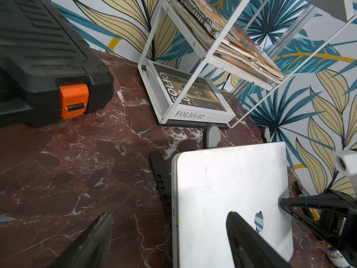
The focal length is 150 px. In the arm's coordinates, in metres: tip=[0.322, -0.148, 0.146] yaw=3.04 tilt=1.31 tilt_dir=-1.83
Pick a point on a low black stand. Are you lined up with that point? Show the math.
Low black stand: pixel (160, 176)
Where the gripper would land if lowered straight down: (110, 254)
Error right in the image ≈ 0.058 m
Error up in the image ≈ 0.109 m
Image right, in the arm's axes = (cos(yaw), sin(yaw)) = (cos(3.04), sin(3.04)) = (-0.995, 0.101)
Image up, in the arm's axes = (-sin(yaw), cos(yaw)) = (-0.101, -0.995)
Move = error right × image right + error up × image up = 0.058 × (-0.995, 0.101) + 0.109 × (-0.101, -0.995) = (-0.069, -0.103) m
Target = tip + move = (0.322, -0.148) + (-0.069, -0.103) = (0.253, -0.251) m
Distance to move = √((-0.069)² + (-0.103)²) = 0.124 m
Lined up (within 0.02 m)? 0.124 ≥ 0.02, so no
